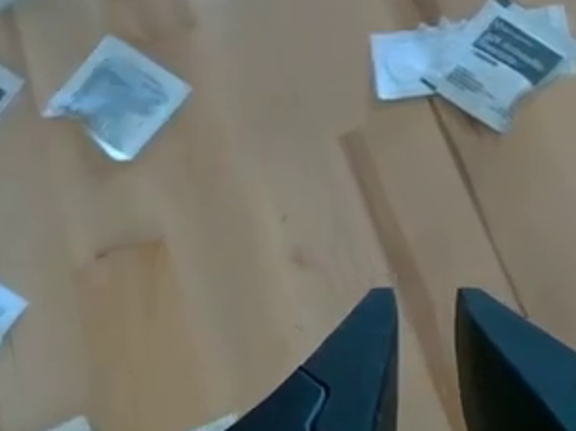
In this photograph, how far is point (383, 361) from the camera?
0.076 m

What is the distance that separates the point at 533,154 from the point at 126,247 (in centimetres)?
18.3

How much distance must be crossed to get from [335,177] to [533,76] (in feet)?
0.320

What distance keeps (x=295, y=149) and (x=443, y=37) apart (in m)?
0.086

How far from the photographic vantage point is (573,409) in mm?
62

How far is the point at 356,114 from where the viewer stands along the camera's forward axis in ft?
0.917

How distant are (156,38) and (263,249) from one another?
4.74 inches

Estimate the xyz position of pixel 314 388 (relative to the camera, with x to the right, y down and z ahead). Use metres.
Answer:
(0.003, 0.019, 0.070)

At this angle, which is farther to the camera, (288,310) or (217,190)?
(217,190)

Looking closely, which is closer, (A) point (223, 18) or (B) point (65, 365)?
(B) point (65, 365)

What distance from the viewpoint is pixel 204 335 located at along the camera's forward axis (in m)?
0.269

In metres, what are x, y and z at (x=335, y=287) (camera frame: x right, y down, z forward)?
(0.021, 0.030, 0.261)

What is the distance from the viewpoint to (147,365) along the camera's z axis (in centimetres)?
27.1

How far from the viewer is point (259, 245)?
0.898ft

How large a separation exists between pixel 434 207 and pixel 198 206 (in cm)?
10.4

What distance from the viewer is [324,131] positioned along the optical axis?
0.921 ft

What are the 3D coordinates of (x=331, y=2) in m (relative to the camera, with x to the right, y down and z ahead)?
(0.022, -0.102, 0.297)

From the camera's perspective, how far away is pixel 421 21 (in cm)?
28.4

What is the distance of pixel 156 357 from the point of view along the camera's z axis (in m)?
0.271

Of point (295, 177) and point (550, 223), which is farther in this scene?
point (295, 177)

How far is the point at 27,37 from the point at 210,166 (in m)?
0.122

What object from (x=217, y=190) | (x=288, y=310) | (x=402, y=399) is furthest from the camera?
(x=217, y=190)

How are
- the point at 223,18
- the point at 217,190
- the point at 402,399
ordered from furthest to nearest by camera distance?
the point at 223,18, the point at 217,190, the point at 402,399
